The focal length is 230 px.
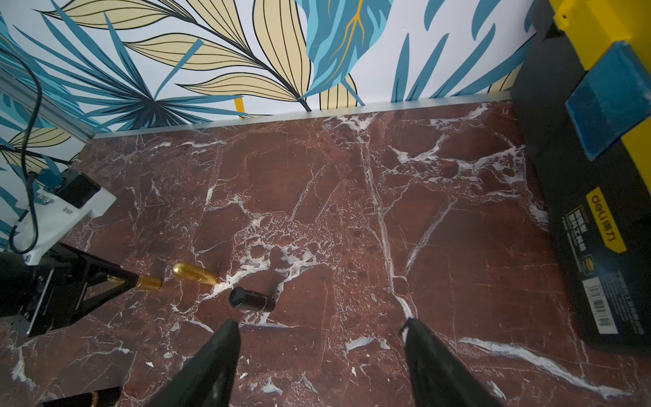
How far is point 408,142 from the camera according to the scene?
1.207 feet

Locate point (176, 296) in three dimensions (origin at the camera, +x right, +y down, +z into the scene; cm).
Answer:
(-21.9, 13.7, 34.9)

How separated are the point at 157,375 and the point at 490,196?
1.621ft

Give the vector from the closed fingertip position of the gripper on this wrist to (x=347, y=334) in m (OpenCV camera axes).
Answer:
(0.032, 0.097, 0.177)

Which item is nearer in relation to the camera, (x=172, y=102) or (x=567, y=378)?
(x=567, y=378)

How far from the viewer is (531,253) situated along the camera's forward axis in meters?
0.26

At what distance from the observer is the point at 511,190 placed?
29.7 centimetres

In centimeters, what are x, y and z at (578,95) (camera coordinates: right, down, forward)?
(23.5, -8.9, 20.7)

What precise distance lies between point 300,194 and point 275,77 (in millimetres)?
220

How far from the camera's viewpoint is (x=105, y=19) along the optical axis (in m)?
0.38

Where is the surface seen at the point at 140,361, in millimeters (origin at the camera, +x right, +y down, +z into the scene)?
(-250, 209, 318)

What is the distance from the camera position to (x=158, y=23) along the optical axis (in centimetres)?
37.6

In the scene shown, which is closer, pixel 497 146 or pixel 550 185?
pixel 550 185

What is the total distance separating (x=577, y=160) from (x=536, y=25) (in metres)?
0.16

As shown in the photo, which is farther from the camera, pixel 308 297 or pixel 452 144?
pixel 452 144

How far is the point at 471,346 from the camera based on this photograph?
0.24 m

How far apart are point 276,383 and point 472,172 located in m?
0.36

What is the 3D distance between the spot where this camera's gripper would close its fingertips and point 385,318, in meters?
0.21

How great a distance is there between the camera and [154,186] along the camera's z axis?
0.47 meters

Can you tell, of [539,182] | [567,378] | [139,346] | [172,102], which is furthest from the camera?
[172,102]

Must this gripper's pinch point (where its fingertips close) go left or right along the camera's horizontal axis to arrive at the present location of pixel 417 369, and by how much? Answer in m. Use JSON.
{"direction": "right", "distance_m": 0.036}

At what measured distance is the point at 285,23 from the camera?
0.35 metres

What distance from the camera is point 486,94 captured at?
0.39 m

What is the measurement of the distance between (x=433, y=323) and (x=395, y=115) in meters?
0.30

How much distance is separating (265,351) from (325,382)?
81 millimetres

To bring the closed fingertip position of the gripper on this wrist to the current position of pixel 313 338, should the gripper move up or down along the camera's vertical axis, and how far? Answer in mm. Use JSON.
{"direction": "down", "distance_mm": 106}

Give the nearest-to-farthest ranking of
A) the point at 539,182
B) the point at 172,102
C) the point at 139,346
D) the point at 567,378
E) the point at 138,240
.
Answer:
the point at 567,378, the point at 539,182, the point at 139,346, the point at 138,240, the point at 172,102
